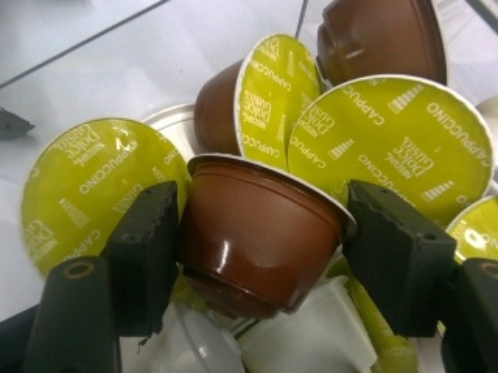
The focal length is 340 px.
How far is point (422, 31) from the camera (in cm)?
9.6
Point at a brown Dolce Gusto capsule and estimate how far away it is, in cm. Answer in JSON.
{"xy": [378, 34], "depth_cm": 10.3}
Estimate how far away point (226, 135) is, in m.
0.099
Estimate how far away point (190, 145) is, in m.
0.123
